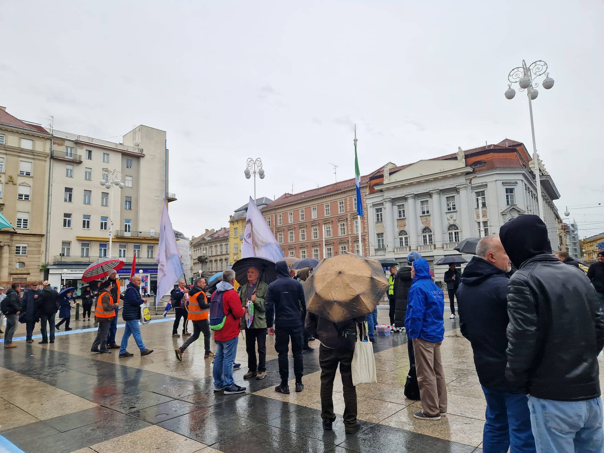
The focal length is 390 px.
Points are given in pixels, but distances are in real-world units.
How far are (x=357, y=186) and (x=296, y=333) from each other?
1500 cm

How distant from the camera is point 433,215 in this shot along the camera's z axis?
47.8m

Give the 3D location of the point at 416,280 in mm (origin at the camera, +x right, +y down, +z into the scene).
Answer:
(1466, 692, 4984)

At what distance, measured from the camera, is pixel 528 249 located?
98.0 inches

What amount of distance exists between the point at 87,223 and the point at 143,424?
46644 mm

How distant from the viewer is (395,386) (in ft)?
19.5

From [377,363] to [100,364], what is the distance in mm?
5832

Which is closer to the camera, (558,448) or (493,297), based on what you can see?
(558,448)

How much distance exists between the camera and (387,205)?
171 ft

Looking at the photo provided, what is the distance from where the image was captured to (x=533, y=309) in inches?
88.7

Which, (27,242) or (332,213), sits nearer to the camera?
(27,242)

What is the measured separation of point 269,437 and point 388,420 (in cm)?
142

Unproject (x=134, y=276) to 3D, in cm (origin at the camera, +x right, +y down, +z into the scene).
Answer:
(-402, 119, 936)

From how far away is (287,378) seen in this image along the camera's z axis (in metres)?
5.89

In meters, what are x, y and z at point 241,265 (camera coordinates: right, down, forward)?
(-1.12, 0.73, 7.27)

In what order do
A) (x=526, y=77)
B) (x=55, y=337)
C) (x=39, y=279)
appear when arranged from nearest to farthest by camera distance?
(x=55, y=337) < (x=526, y=77) < (x=39, y=279)

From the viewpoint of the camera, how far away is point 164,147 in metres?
52.4

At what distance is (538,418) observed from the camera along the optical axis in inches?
89.4

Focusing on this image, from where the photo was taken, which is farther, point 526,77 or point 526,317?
point 526,77

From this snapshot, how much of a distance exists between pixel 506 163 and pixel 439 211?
899cm

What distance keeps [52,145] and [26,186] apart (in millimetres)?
5419

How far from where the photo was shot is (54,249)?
42.2 m

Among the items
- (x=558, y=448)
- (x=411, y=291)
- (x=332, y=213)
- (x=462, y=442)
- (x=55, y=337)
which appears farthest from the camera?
(x=332, y=213)
